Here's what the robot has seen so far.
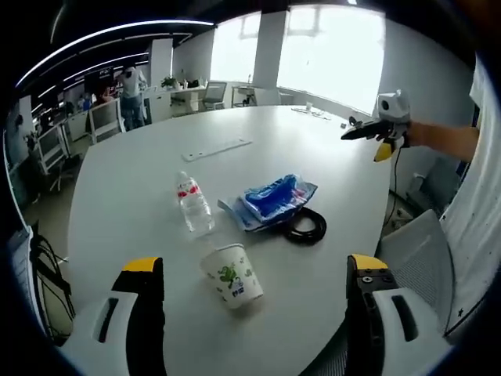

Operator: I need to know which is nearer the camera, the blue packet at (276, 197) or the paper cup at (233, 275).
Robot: The paper cup
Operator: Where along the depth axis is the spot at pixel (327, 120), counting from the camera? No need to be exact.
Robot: ~53 inches
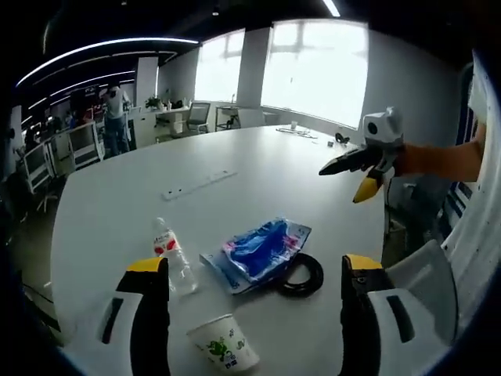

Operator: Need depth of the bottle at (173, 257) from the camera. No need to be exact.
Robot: ~9 inches
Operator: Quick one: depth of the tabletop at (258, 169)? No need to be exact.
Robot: ~26 inches
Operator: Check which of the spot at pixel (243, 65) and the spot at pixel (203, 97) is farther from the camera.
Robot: The spot at pixel (203, 97)
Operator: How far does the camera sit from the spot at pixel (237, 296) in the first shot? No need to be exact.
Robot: ~7 inches
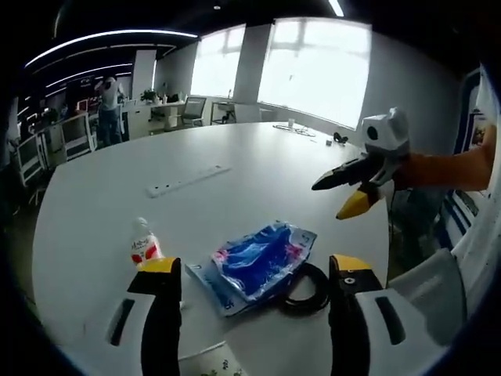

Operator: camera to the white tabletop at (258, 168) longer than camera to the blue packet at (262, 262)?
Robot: Yes
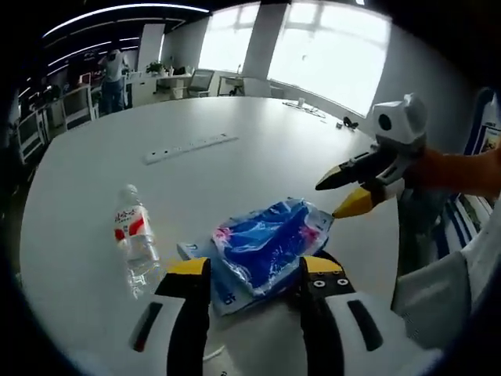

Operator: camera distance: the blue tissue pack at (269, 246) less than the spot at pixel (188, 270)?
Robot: No
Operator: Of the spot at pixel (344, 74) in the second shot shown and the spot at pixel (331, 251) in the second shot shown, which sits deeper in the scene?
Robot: The spot at pixel (344, 74) in the second shot shown
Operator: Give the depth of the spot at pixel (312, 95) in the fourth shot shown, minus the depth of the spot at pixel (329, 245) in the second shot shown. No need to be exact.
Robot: 68 inches
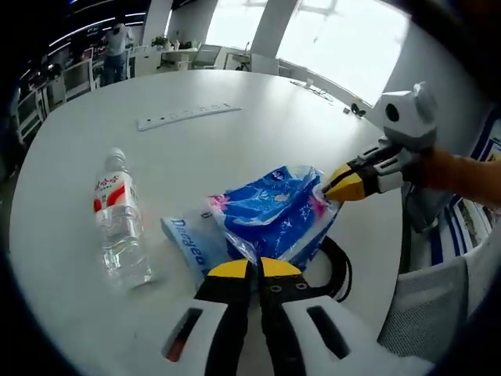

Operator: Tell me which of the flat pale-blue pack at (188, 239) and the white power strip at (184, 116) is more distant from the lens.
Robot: The white power strip
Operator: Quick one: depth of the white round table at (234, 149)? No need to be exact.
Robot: ~12 inches
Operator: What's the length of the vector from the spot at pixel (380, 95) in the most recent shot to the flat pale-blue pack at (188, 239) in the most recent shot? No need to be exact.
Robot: ~95 inches
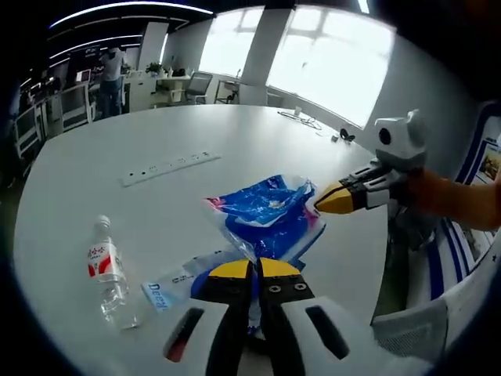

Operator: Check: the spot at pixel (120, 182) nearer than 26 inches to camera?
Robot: Yes
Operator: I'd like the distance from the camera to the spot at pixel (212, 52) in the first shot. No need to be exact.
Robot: ~129 inches
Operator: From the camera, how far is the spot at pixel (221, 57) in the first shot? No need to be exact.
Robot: ~125 inches
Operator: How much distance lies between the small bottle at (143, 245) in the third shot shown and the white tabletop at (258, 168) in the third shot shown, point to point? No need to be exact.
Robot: ~18 inches
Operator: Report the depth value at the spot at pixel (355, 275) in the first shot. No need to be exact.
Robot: ~3 inches
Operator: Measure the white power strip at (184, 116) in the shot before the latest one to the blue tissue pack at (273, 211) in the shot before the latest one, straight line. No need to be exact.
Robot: ~13 inches
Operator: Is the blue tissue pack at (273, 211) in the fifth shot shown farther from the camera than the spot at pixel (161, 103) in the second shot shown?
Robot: No
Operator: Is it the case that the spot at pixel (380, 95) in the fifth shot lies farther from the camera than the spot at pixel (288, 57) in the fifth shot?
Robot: No
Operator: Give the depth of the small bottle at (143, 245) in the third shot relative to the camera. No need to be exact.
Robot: ~8 inches
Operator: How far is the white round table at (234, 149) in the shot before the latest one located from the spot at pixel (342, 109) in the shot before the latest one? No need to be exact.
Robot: ~48 inches
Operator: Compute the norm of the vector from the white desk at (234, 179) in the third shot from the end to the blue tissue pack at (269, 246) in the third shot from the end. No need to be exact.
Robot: ~7 inches
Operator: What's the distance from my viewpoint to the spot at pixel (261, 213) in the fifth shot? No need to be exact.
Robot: ~6 inches
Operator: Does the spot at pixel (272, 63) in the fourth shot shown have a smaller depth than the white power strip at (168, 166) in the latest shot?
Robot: No
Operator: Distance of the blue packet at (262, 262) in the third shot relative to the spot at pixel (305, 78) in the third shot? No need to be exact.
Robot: ~105 inches
